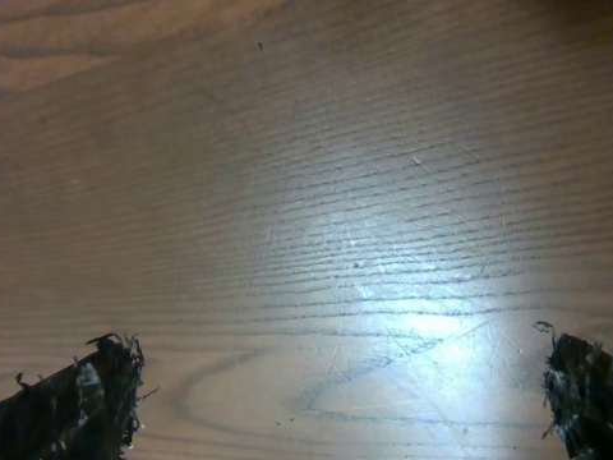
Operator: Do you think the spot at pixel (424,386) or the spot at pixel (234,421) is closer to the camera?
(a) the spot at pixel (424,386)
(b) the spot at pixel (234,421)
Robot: a
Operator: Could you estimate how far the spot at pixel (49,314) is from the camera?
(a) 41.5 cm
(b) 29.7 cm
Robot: b
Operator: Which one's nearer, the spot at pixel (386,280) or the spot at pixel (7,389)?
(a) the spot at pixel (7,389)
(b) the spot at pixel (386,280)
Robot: b
